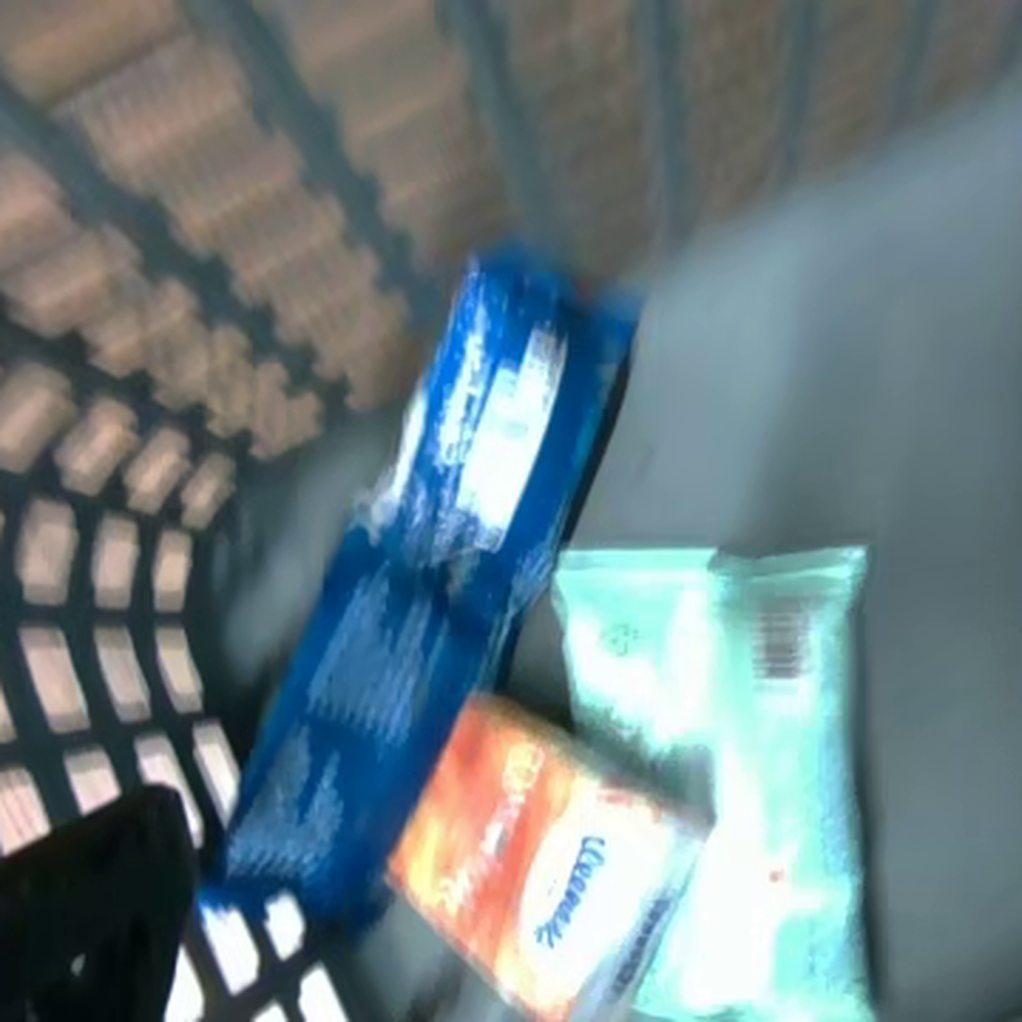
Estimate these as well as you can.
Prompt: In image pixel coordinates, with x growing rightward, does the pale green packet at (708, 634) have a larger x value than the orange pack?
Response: Yes.

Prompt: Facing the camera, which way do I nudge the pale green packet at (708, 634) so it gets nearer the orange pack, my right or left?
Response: Right.

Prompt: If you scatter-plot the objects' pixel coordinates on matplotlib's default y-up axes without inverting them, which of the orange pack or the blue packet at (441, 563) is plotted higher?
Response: The orange pack.

